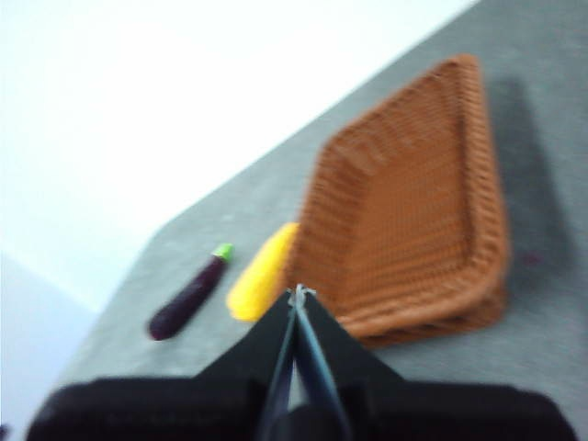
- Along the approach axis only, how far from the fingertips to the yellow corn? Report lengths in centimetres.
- 27.1cm.
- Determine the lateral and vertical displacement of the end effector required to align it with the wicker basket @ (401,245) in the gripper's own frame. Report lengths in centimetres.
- Right by 8.9cm, then down by 8.2cm.
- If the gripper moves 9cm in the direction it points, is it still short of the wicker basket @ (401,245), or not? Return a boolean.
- True
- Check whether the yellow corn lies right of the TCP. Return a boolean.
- False
